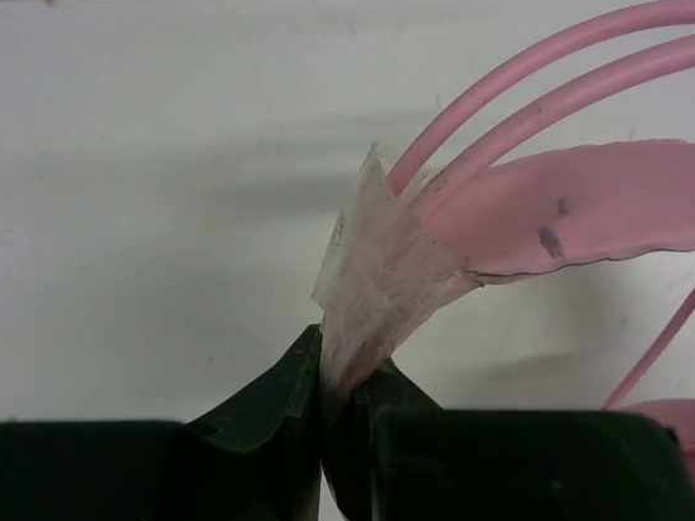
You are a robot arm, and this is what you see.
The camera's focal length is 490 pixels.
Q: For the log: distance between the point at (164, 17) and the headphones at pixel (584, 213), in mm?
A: 284 mm
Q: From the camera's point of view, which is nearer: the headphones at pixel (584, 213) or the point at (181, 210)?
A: The headphones at pixel (584, 213)
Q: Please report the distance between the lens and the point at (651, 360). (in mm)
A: 275 mm
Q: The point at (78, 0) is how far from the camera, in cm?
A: 30.2 cm
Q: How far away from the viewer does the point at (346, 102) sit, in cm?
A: 28.8 cm
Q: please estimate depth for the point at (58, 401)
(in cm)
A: 31.2 cm
